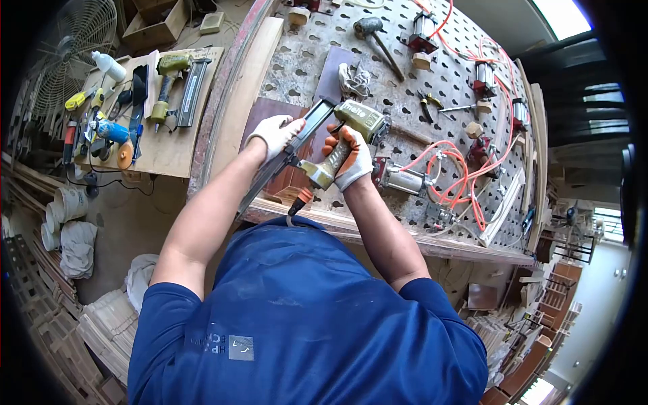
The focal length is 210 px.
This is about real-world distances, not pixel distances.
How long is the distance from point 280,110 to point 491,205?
120.9 centimetres

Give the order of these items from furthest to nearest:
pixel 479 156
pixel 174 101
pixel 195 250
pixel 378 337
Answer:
pixel 479 156 → pixel 174 101 → pixel 195 250 → pixel 378 337

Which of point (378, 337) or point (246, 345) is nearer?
point (246, 345)

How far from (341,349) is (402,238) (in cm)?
26.3

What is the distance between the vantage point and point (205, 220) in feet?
0.937

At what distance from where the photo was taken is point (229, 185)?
1.052ft

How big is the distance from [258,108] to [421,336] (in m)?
0.722

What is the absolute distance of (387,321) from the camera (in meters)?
0.183

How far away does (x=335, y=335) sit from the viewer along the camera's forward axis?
177mm

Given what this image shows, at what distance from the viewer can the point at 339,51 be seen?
0.628m

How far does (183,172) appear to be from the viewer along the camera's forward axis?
1.850 feet

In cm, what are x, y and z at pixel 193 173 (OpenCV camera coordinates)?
(-39.7, -7.8, 58.0)

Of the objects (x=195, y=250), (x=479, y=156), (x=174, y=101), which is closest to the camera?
(x=195, y=250)

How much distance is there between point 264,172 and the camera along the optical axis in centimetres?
42.7

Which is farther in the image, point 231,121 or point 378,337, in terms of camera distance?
point 231,121

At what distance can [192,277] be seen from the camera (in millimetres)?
239

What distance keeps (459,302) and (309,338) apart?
2360mm

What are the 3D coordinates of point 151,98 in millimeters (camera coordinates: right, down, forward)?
(-579, -348, 488)

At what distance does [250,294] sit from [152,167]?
62.1cm

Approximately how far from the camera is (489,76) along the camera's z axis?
678 millimetres

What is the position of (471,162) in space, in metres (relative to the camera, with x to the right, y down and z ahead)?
(0.769, -0.180, 0.830)

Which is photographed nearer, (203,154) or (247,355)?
(247,355)

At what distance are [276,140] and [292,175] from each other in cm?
31.8
